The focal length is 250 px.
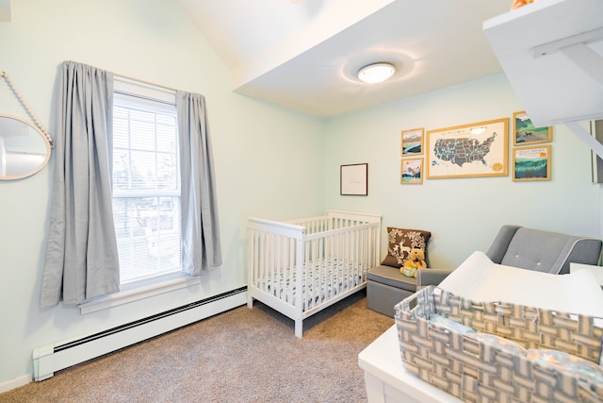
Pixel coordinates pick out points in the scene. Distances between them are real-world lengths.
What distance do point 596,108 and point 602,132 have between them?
29.7 inches

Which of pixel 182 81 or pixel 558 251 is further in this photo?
pixel 182 81

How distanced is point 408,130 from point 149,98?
2451 millimetres

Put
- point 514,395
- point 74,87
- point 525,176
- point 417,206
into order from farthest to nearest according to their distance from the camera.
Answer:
point 417,206, point 525,176, point 74,87, point 514,395

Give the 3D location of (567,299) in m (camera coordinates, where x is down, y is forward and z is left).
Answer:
(0.34, 0.87, -0.93)

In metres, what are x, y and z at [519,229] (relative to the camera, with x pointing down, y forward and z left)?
(0.21, 1.87, -1.65)

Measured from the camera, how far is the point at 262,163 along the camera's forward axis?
2.75 meters

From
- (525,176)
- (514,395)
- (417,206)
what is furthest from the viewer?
(417,206)

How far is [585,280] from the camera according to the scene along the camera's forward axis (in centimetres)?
90

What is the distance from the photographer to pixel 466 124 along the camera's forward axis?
7.54 ft

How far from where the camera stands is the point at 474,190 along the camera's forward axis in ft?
7.48

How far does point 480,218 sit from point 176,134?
9.23 feet

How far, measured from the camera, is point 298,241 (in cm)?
205

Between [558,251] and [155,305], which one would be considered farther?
[155,305]

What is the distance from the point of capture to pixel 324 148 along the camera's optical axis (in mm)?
3477

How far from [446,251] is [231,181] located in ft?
7.39

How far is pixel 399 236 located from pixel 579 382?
7.60ft

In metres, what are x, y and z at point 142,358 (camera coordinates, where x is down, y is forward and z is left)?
(1.12, 1.78, 1.14)

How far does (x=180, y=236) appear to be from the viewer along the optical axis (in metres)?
2.21

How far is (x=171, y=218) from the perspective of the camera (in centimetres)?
217

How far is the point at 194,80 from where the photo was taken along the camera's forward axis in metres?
2.21

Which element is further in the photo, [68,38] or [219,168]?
[219,168]

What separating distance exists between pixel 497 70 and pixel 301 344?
273 centimetres
